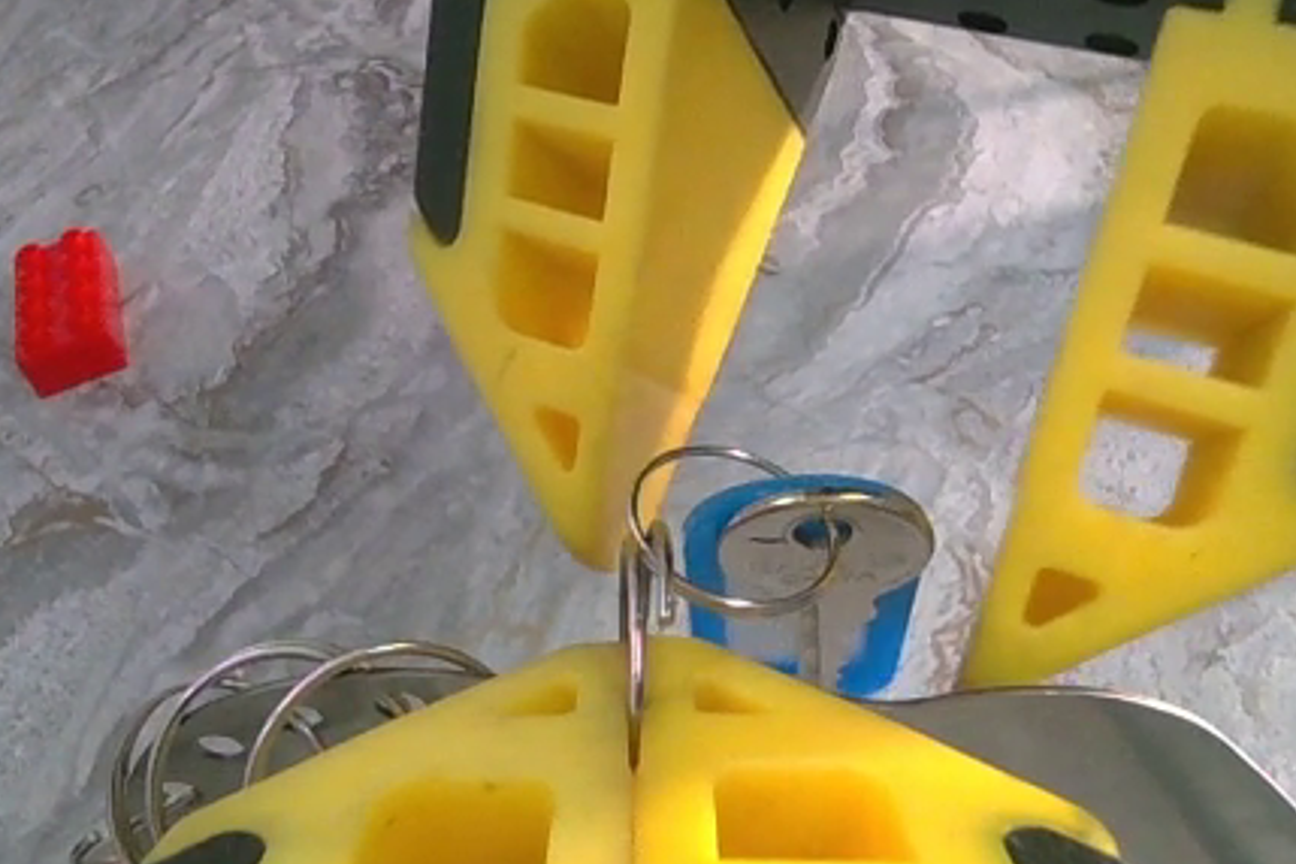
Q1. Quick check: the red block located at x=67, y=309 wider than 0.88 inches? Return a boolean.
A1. True

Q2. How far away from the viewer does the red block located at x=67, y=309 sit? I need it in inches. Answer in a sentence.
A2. The picture puts the red block located at x=67, y=309 at a depth of 16.3 inches.

